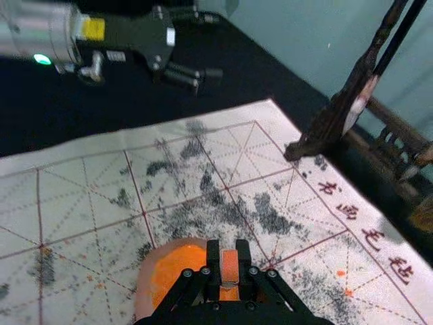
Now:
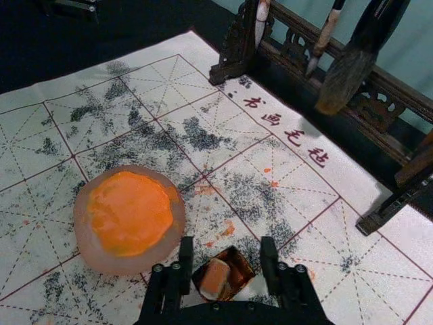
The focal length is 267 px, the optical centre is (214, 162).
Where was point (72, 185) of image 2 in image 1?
[138, 246]
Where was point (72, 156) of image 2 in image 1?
[143, 214]
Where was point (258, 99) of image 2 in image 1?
[334, 185]
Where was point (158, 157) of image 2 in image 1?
[226, 232]
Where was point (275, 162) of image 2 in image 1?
[350, 265]
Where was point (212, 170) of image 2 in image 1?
[281, 260]
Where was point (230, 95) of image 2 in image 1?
[304, 174]
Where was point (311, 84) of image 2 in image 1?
[403, 188]
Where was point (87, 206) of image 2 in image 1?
[152, 278]
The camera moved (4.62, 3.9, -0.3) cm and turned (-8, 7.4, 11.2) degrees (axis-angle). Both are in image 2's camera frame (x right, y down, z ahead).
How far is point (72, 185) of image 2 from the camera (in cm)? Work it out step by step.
Same point in image 1: (138, 246)
Lens distortion: small
Corrected for the turn = (138, 246) rotated by (8, -7.4, -11.2) degrees = (118, 226)
Parallax in x = 118 - 72 = 46 px
Pixels from centre = 118 - 214 = -96 px
Depth = (focal length * move right - pixels from centre * move ahead) / parallax = (267 * 4.62 - (-96) * (-0.3)) / 46 = (1233.54 - 28.8) / 46 = 1204.74 / 46 = 26.2 cm
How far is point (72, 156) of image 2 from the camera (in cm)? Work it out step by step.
Same point in image 1: (143, 214)
Lens distortion: small
Corrected for the turn = (143, 214) rotated by (8, -7.4, -11.2) degrees = (115, 194)
Parallax in x = 115 - 72 = 43 px
Pixels from centre = 115 - 214 = -99 px
Depth = (focal length * move right - pixels from centre * move ahead) / parallax = (267 * 4.62 - (-99) * (-0.3)) / 43 = (1233.54 - 29.7) / 43 = 1203.84 / 43 = 28.0 cm
